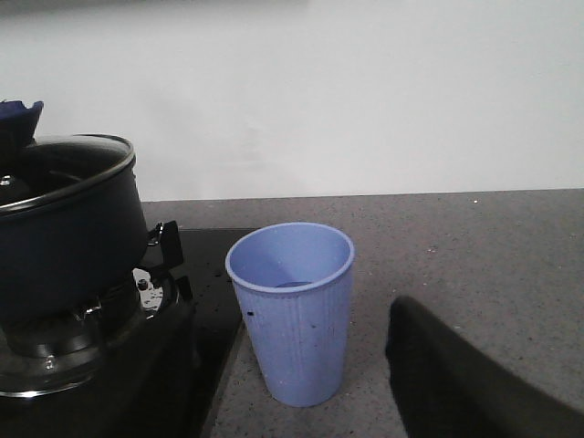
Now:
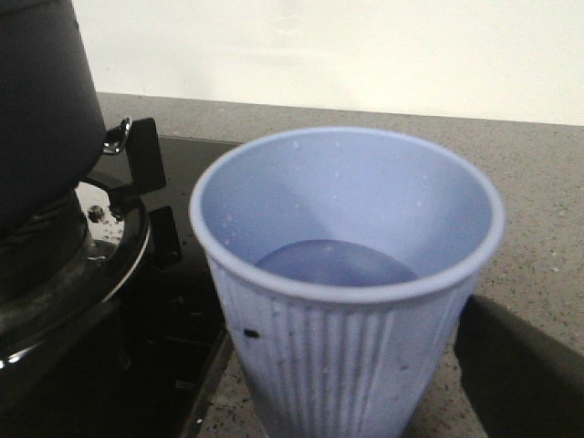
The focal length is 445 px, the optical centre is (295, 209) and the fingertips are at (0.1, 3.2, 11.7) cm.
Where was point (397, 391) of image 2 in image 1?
[315, 340]
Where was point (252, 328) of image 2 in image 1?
[250, 310]
